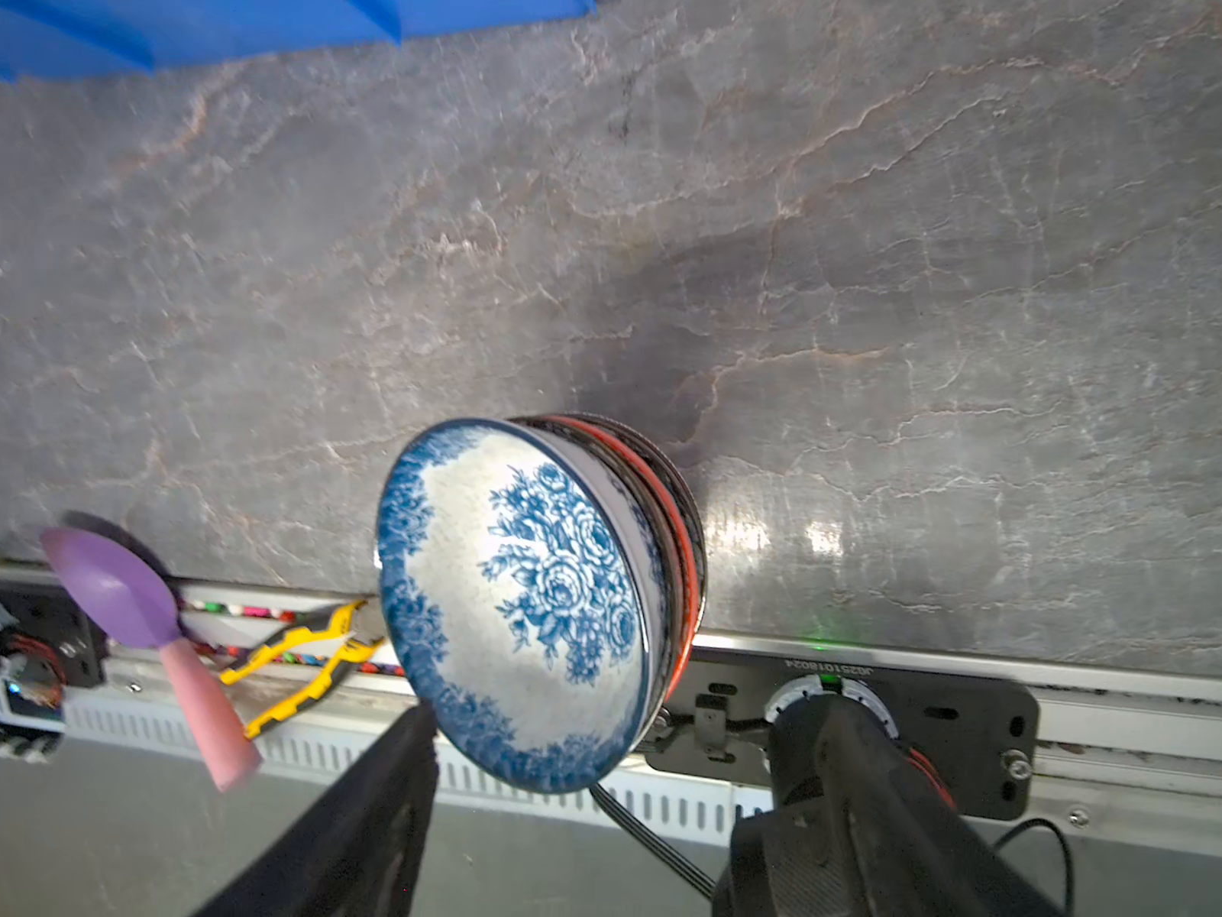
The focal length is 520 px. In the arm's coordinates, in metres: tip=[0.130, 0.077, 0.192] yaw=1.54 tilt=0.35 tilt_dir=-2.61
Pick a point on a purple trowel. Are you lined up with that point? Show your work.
Purple trowel: at (110, 588)
Where the gripper would land: (660, 597)
Gap right in the picture: about -0.394 m
Gap up in the picture: about -0.084 m
Picture right, in the arm's axes = (cos(yaw), sin(yaw)) = (cos(1.54), sin(1.54)) = (0.031, 1.000)
Picture up, in the arm's axes = (-sin(yaw), cos(yaw)) = (-1.000, 0.031)
Move = gap right * picture right + gap up * picture up = -0.394 * (0.031, 1.000) + (-0.084) * (-1.000, 0.031) = (0.072, -0.397) m
New position = tip + move = (0.130, 0.077) + (0.072, -0.397) = (0.202, -0.320) m
Length of the move = sqrt(0.072^2 + (-0.397)^2) = 0.403 m
Lined up (within 0.02 m)? 0.403 >= 0.02, so no
